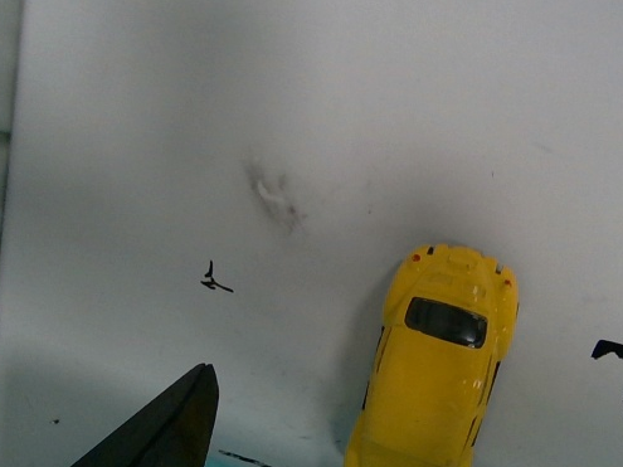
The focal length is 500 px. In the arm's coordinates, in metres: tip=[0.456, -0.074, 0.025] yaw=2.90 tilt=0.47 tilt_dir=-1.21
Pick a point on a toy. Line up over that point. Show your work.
Toy: at (451, 301)
Going straight down, the gripper lands at: (447, 300)
Error right in the picture ~ 0.001 m
Error up in the picture ~ -0.001 m
Picture right, in the arm's axes = (cos(yaw), sin(yaw)) = (cos(2.90), sin(2.90)) = (-0.971, 0.239)
Picture up, in the arm's axes = (-sin(yaw), cos(yaw)) = (-0.239, -0.971)
Move = error right * picture right + error up * picture up = 0.001 * (-0.971, 0.239) + (-0.001) * (-0.239, -0.971) = (-0.001, 0.001) m
Goal = tip + move = (0.456, -0.074) + (-0.001, 0.001) = (0.455, -0.073) m
Distance to move = sqrt((-0.001)**2 + 0.001**2) = 0.001 m
Already lined up (within 0.02 m)? 0.001 < 0.02, so yes
